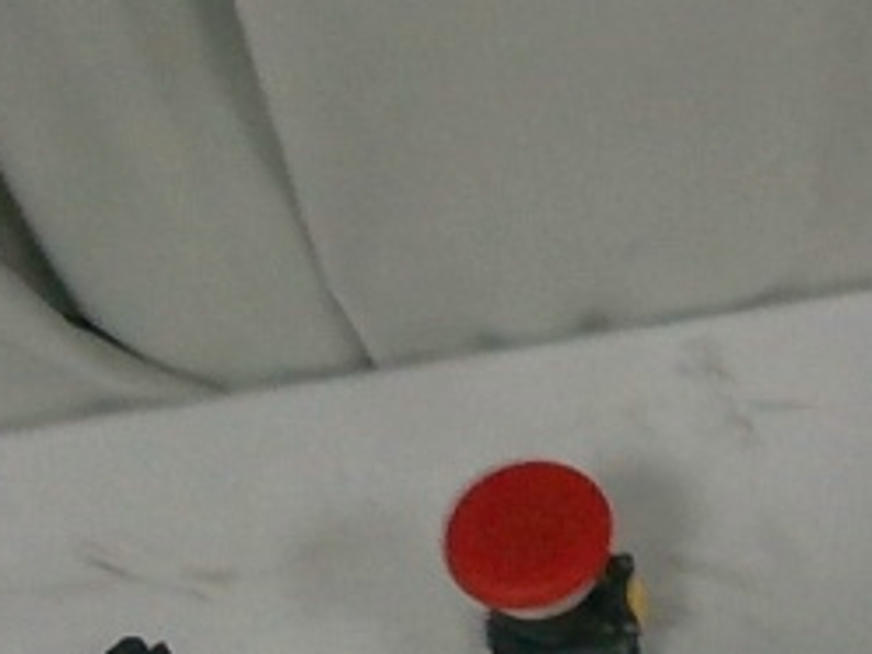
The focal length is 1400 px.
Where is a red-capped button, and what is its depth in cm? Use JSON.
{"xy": [534, 526], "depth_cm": 31.5}
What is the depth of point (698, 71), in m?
0.342
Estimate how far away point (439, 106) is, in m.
0.339
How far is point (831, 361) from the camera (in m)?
0.424
